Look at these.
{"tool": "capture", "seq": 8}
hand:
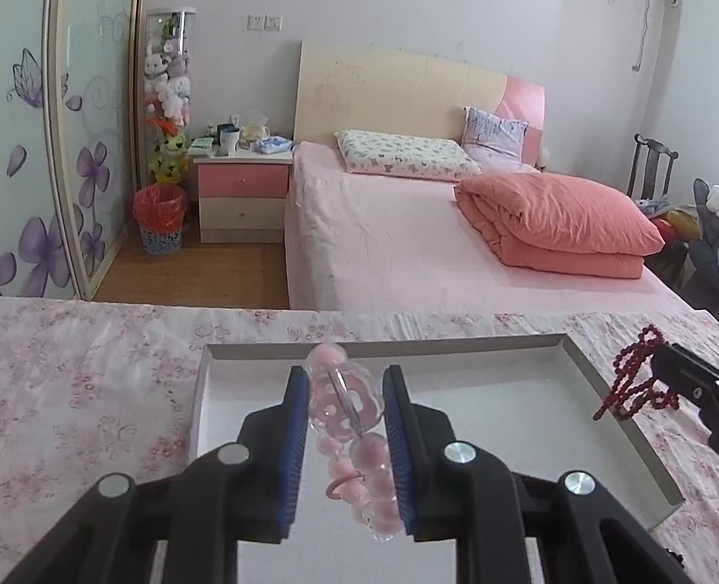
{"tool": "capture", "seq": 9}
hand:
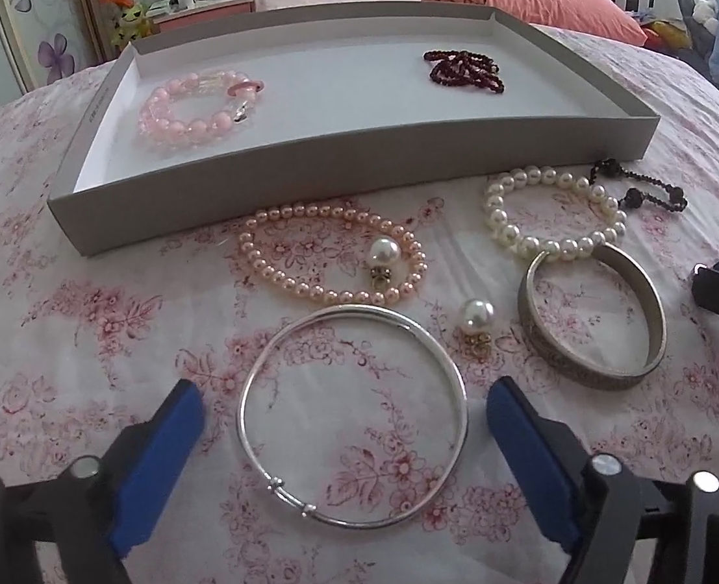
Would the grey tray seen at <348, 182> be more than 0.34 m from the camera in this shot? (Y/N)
N
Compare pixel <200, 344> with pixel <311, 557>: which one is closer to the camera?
The nearer to the camera, of pixel <200, 344> and pixel <311, 557>, is pixel <311, 557>.
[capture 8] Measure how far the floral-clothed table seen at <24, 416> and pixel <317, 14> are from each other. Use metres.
Taking depth into account, the floral-clothed table seen at <24, 416> and pixel <317, 14> are 2.11 m apart.
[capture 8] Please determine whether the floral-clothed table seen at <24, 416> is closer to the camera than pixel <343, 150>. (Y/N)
Y
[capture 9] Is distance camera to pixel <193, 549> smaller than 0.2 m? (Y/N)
Y
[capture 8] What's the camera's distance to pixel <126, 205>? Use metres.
Pixel <126, 205> lies at roughly 1.80 m from the camera.
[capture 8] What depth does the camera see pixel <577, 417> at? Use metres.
The camera's distance to pixel <577, 417> comes out to 0.30 m.
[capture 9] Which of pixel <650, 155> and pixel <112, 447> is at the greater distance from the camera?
Looking at pixel <650, 155> and pixel <112, 447>, the one further back is pixel <650, 155>.
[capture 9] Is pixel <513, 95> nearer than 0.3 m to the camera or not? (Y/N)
Y
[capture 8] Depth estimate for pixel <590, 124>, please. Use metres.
Pixel <590, 124> has a depth from the camera of 2.29 m.
